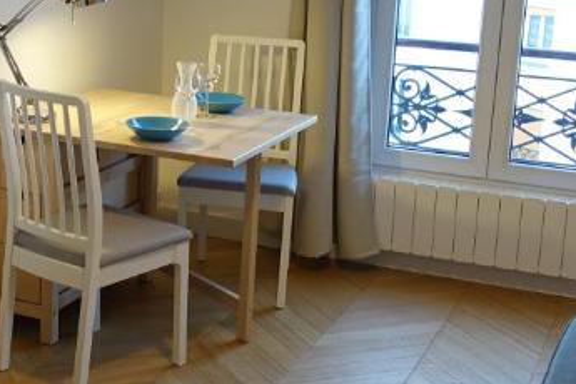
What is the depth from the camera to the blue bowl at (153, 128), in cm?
348.8
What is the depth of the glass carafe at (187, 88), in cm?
369.7
